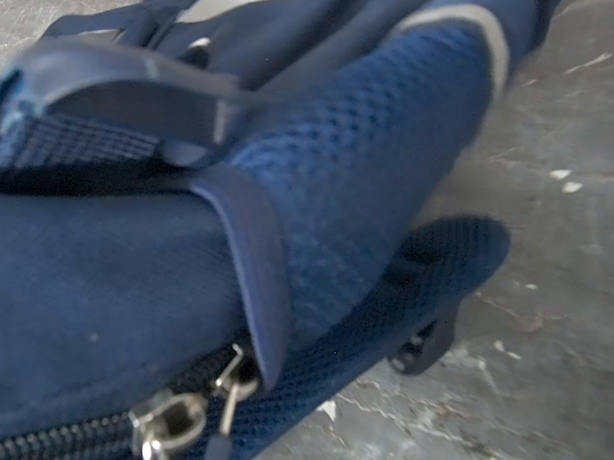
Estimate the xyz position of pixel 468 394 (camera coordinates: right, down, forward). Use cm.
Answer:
(6.3, 6.4, 21.3)

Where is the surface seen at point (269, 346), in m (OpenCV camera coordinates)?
(-0.008, 0.020, 0.087)

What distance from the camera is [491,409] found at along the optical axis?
0.210 m

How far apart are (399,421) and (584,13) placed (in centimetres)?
21.0

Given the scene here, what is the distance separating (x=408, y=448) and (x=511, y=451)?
0.036 meters

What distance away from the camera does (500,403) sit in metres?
0.210

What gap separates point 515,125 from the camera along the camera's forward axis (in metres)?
0.254

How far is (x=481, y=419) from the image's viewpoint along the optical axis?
0.209 metres

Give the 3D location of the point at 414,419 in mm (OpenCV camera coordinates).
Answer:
(42, 76, 213)

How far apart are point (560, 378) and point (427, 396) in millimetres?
48

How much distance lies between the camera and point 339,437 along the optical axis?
0.707 feet

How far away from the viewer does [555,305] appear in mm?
220

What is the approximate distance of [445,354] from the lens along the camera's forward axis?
22.1cm

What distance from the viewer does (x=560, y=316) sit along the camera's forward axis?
218 millimetres

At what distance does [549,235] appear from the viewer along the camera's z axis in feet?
0.759

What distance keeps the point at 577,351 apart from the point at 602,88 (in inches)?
4.59
